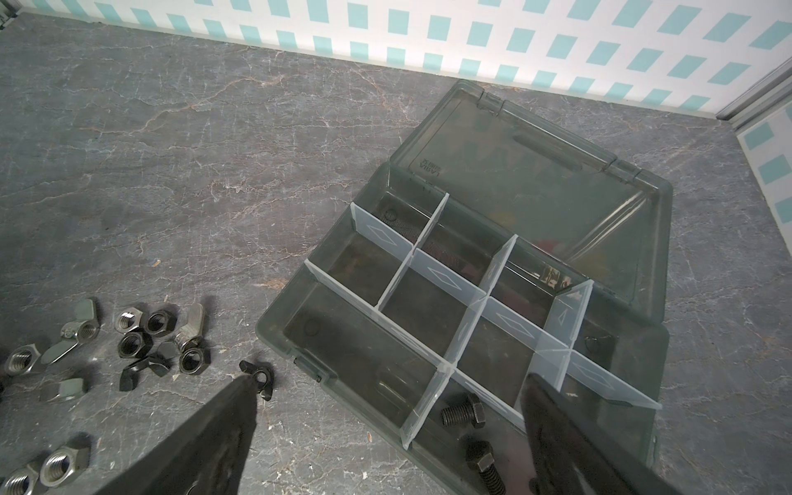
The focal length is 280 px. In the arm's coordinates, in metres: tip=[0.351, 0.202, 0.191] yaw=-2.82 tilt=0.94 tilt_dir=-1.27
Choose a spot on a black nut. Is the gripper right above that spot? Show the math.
Black nut: at (136, 342)
Where the gripper would land: (383, 395)
Error right in the image ≈ -0.233 m
Error up in the image ≈ 0.037 m
Image right, in the arm's axes = (cos(yaw), sin(yaw)) = (cos(-2.82), sin(-2.82)) = (-0.949, -0.316)
Image up, in the arm's axes = (-sin(yaw), cos(yaw)) = (0.316, -0.949)
Move = error right × image right + error up × image up = -0.233 × (-0.949, -0.316) + 0.037 × (0.316, -0.949) = (0.233, 0.039) m
Goal = tip + move = (0.351, 0.202) + (0.233, 0.039) = (0.584, 0.241) m
Length of the move = √(0.233² + 0.039²) = 0.236 m
Lined up (within 0.02 m)? 0.236 ≥ 0.02, so no
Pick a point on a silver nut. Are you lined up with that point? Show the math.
Silver nut: at (64, 465)
Where the gripper would land: (383, 395)
Error right in the image ≈ -0.249 m
Error up in the image ≈ -0.050 m
Image right, in the arm's axes = (cos(yaw), sin(yaw)) = (cos(-2.82), sin(-2.82)) = (-0.949, -0.316)
Image up, in the arm's axes = (-sin(yaw), cos(yaw)) = (0.316, -0.949)
Move = error right × image right + error up × image up = -0.249 × (-0.949, -0.316) + (-0.050) × (0.316, -0.949) = (0.221, 0.126) m
Goal = tip + move = (0.351, 0.202) + (0.221, 0.126) = (0.572, 0.328) m
Length of the move = √(0.221² + 0.126²) = 0.254 m
Lined up (within 0.02 m)? 0.254 ≥ 0.02, so no
